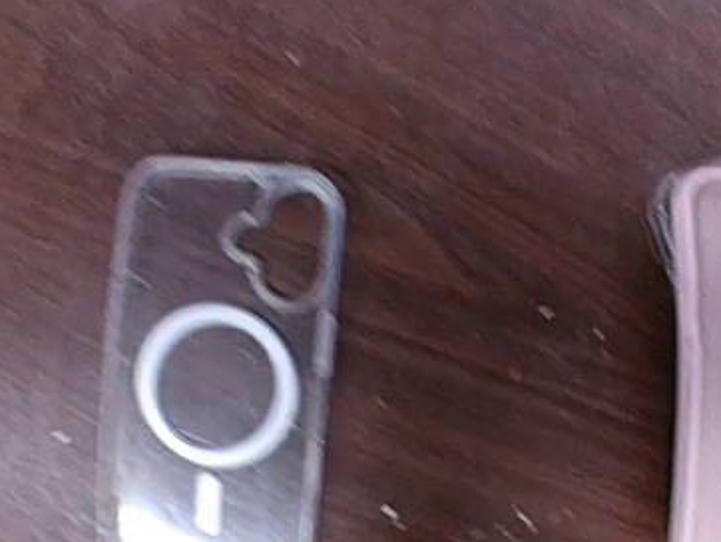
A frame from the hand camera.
[request] what is distance of the spot at column 614, row 92 to the camera
(in cm) Answer in JSON.
[reply] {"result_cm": 24.4}
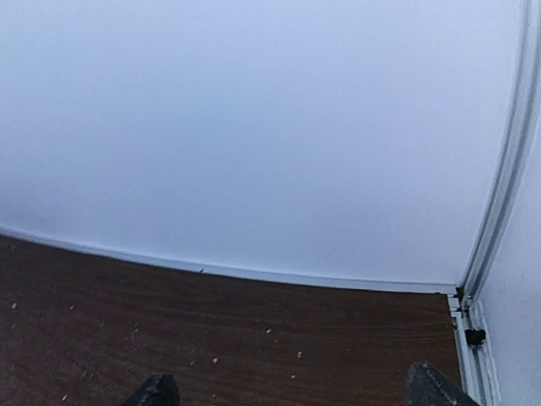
[request] what is distance of the spot at column 53, row 157 to the camera
(in cm) Answer in JSON.
[reply] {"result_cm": 58.5}
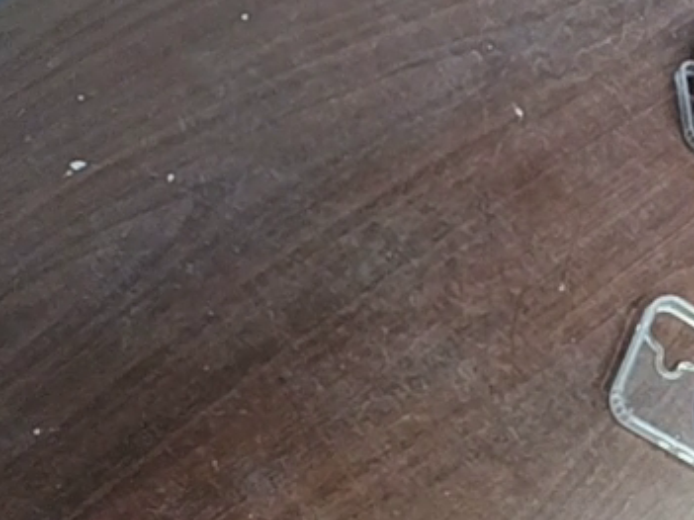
[request] what is distance of the spot at column 433, row 149 to the camera
(in cm) Answer in JSON.
[reply] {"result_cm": 36.0}
